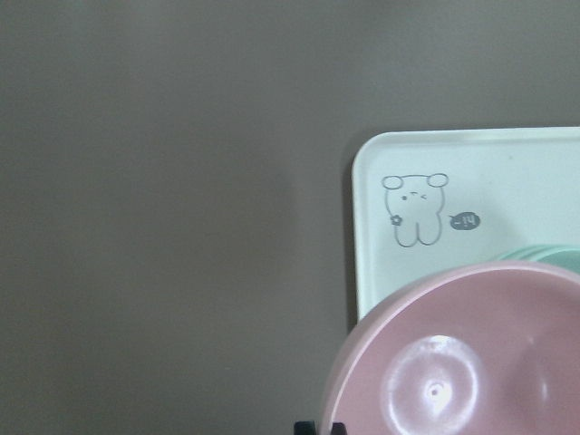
The camera is separated from the spot at (389, 37) by 371 mm.
The depth of the spot at (354, 185) is 355 mm.
Measured from the camera, the spot at (274, 329) is 349 mm away.
Looking through the camera, the spot at (459, 213) is about 373 mm away.
The distance from the camera to the spot at (446, 59) comes out to 377 mm.
The spot at (389, 37) and the spot at (17, 75) are 309 mm apart.
The spot at (354, 185) and the spot at (446, 59) sit about 145 mm from each other.
